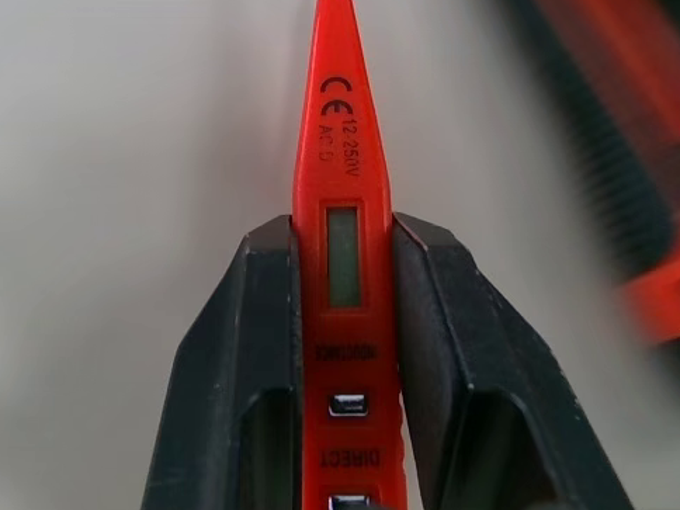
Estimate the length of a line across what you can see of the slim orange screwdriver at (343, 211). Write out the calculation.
Real size ≈ 1.6 cm
Edge pixels: (292, 213), (390, 210)
Size in pixels = sqrt((390 - 292)^2 + (213 - 210)^2) = 98 px
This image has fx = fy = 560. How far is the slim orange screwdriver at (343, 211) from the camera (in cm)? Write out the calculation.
Depth = focal length * real size / size in pixels = 560 * 1.6 / 98 = 9.1 cm
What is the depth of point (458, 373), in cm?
6.1
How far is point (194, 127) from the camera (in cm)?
9.9
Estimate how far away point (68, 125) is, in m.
0.100
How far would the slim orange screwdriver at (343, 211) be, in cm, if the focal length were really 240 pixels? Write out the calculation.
Depth = focal length * real size / size in pixels = 240 * 1.6 / 98 = 3.9 cm
